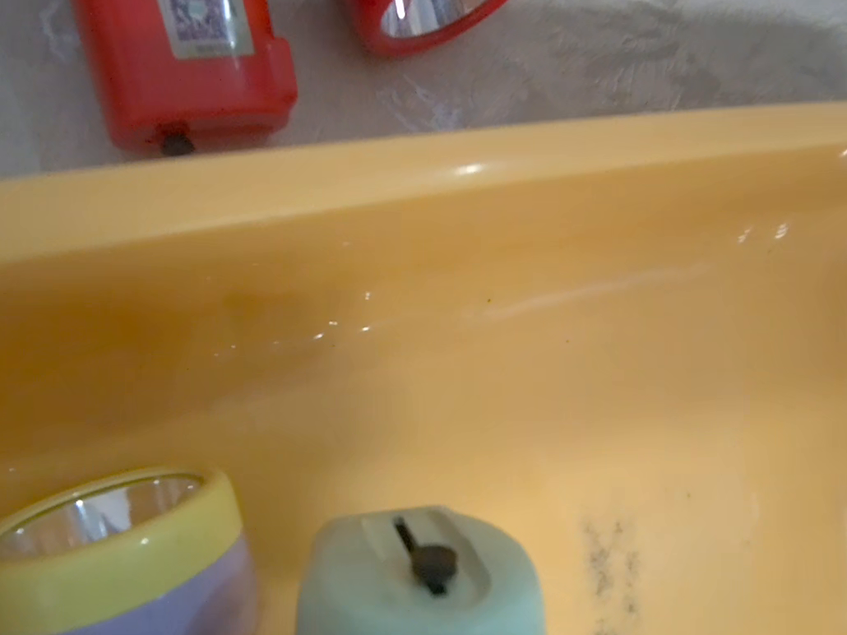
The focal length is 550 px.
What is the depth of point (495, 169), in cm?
7.6
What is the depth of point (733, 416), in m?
0.198
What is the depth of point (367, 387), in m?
0.142
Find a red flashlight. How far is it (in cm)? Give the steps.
Position in the image: (193, 70)
Opposite edges: (85, 46), (266, 1)
Size in the image = √((266 - 85)² + (46 - 1)²) = 187 px
Physical size ≈ 3.7 cm
Depth = focal length · physical size / size in the image = 550 · 3.7 / 187 = 10.9 cm
